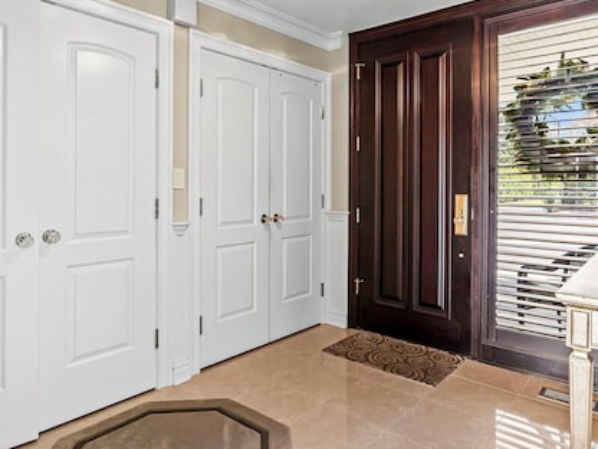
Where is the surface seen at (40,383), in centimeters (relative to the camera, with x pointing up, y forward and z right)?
(-79, 235, -128)

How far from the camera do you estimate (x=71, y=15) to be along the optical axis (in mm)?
2379

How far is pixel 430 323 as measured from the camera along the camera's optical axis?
3431 millimetres

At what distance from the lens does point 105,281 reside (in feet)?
8.50

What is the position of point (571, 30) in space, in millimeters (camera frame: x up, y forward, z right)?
(1192, 2739, 1680)

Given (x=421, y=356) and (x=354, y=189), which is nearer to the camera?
(x=421, y=356)

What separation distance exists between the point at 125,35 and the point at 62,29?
1.13 ft

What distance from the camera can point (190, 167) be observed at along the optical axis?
2971 millimetres

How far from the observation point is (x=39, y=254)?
7.60 ft

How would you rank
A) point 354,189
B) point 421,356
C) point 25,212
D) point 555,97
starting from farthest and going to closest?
1. point 354,189
2. point 421,356
3. point 555,97
4. point 25,212

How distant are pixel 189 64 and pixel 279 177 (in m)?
1.10

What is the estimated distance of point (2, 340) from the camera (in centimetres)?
220

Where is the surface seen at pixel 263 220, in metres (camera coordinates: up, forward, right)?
(0.03, 3.51, -0.26)

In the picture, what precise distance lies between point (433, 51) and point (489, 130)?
751 mm

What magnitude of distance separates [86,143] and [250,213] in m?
1.27

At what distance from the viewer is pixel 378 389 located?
280cm

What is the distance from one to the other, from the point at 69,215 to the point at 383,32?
2662 mm

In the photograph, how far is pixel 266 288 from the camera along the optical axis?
11.7ft

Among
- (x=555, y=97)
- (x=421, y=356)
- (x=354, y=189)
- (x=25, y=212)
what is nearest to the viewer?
(x=25, y=212)

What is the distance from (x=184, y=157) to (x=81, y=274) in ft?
3.04

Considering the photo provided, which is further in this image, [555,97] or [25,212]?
[555,97]

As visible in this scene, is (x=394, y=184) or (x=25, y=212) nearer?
(x=25, y=212)

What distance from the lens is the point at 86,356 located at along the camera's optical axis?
2534mm
